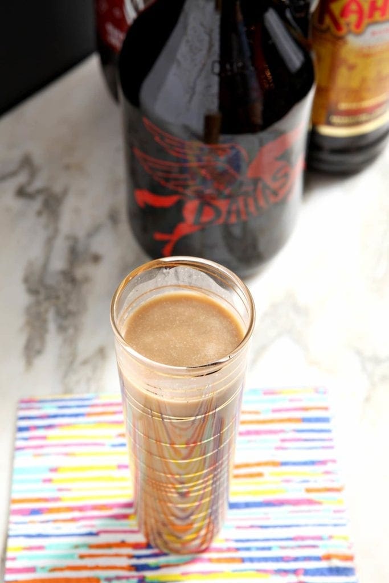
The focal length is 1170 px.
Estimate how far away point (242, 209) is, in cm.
67.9
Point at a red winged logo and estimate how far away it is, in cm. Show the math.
Pixel: (216, 180)
Edges: (135, 191), (301, 170)
Span in the image = sqrt((301 - 135)^2 + (191 - 170)^2) = 167 px
Actual span: about 9.5 cm
Distance from the camera = focal length * actual span / span in the image = 1170 * 9.5 / 167 = 66.6 cm
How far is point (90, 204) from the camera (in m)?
0.799
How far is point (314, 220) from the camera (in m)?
0.794
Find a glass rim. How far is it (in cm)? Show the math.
Pixel: (198, 266)
Edges: (110, 311), (254, 313)
Span in the image = sqrt((254 - 110)^2 + (313 - 311)^2) = 144 px
Actual span: about 6.7 cm
Distance from the camera = focal length * actual span / span in the image = 1170 * 6.7 / 144 = 54.4 cm
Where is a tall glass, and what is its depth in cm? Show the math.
Pixel: (180, 411)
Edges: (180, 257), (180, 551)
Span in the image = 551 - 257 = 294 px
Actual span: about 14.0 cm
Distance from the camera = focal length * actual span / span in the image = 1170 * 14.0 / 294 = 55.7 cm
